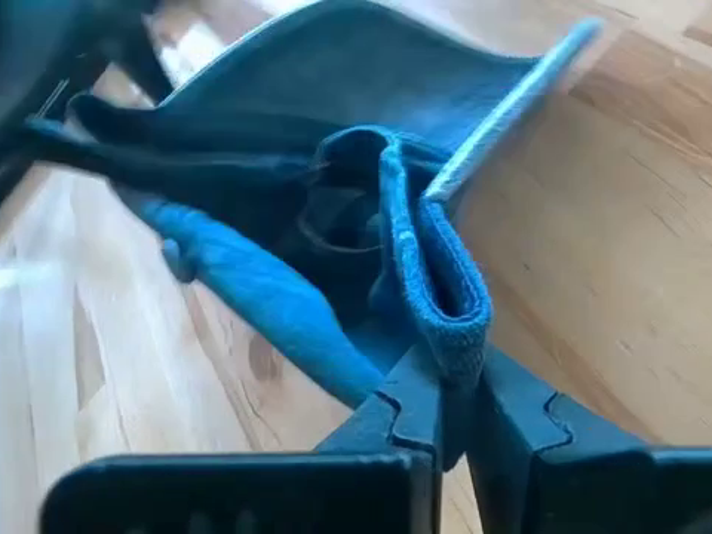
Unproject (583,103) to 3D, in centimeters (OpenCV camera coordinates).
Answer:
(9.9, -7.1, 19.9)

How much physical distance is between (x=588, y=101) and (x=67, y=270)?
16.85 inches

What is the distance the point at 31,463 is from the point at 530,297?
1.224 ft

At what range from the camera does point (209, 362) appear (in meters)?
0.289

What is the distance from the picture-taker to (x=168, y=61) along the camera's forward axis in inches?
18.28

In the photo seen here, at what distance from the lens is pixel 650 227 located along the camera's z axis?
166mm

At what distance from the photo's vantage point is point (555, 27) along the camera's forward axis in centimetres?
22.1

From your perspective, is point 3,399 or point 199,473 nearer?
point 199,473

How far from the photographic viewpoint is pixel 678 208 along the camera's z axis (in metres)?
0.163

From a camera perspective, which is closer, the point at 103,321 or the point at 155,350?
the point at 155,350

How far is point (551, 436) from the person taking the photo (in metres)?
0.058

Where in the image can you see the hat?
[439,319]

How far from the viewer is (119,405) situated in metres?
0.328

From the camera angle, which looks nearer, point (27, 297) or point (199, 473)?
point (199, 473)

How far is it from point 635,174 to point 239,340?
0.217m

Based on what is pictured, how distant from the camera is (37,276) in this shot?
471 mm

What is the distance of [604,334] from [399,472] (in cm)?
15.6

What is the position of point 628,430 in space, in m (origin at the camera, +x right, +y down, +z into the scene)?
(0.091, 0.055, 0.150)
